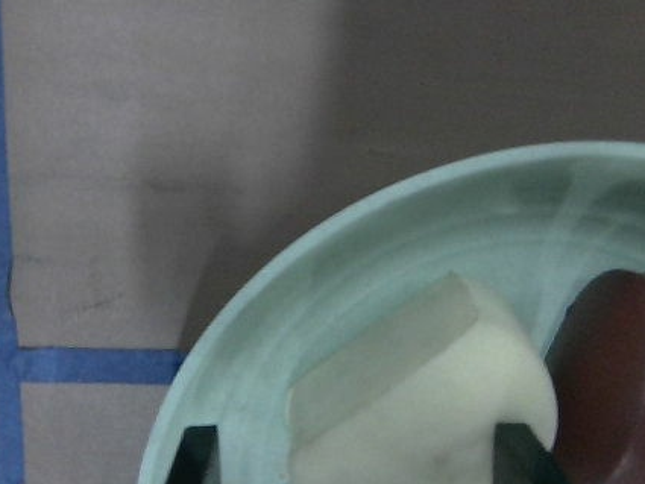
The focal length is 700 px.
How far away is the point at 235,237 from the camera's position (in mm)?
174

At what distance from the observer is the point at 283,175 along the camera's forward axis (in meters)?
0.169

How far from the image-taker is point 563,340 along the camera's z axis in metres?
0.180

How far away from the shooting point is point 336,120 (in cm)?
16.5

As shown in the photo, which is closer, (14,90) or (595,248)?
(14,90)

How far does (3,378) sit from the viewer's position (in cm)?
18.3

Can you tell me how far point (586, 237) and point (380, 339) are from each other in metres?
0.058

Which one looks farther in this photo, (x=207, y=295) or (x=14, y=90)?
(x=207, y=295)

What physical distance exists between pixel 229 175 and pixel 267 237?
18 millimetres

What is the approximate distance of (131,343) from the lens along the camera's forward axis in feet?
0.596

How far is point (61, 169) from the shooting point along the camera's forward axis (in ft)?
0.539

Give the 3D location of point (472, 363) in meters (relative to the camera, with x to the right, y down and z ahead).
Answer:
(0.031, 0.025, 0.150)

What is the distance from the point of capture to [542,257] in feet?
0.589

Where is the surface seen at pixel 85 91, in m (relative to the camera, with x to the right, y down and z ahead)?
(-0.054, -0.035, 0.158)

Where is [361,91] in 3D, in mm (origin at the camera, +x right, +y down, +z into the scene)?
(9, -35, 163)

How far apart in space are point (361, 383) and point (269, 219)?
4.5 cm

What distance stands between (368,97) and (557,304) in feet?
0.243

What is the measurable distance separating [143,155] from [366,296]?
65 mm

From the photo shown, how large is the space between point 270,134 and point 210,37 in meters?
0.026

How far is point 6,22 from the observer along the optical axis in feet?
0.497
